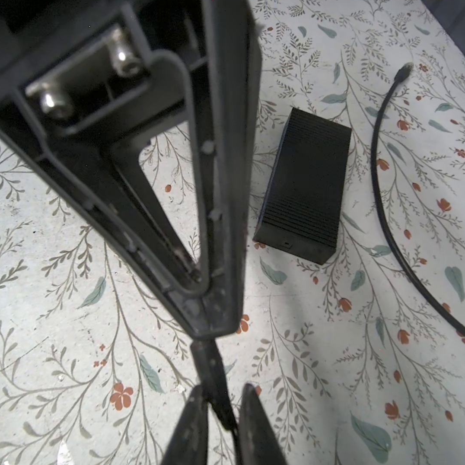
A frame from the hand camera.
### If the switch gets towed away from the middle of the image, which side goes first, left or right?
right

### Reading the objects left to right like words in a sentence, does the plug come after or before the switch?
before

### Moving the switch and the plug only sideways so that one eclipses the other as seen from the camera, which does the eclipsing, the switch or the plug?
the plug

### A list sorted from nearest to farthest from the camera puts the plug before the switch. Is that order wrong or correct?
correct

